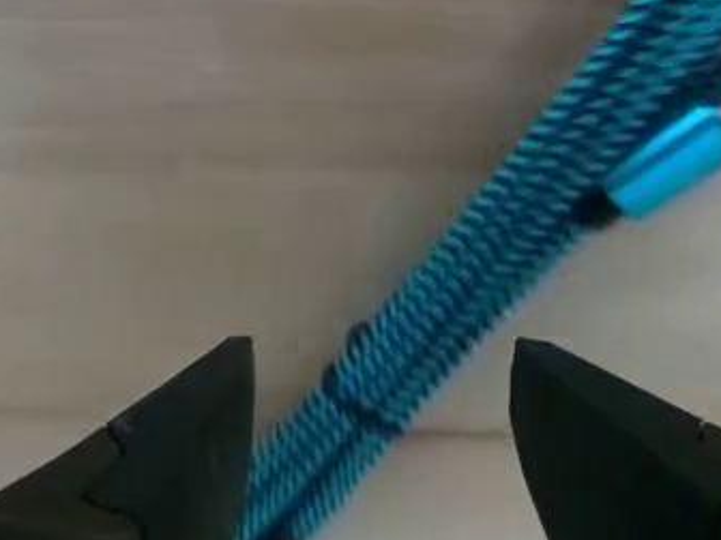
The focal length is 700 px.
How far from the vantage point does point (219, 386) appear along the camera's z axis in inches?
3.36

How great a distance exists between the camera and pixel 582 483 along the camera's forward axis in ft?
0.28

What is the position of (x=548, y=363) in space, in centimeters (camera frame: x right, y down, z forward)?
(2.5, 1.3, 9.7)

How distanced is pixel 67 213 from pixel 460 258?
65 mm

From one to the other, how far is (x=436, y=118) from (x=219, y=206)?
38mm

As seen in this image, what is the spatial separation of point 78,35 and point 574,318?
0.306 feet

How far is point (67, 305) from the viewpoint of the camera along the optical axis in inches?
4.76

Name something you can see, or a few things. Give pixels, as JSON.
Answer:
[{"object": "teal braided cable", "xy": [436, 328]}]

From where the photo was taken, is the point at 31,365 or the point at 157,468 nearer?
the point at 157,468

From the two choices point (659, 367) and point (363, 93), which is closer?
point (363, 93)

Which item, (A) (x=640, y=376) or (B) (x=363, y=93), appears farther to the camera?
(A) (x=640, y=376)

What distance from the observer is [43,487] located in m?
0.06

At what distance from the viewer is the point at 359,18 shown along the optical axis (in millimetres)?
103

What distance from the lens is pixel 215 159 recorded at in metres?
0.11

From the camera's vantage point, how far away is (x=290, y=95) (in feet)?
0.35

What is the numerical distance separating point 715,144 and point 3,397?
0.416ft

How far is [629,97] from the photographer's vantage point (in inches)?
3.93

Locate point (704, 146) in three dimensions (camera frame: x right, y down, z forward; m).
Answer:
(0.048, -0.017, 0.100)
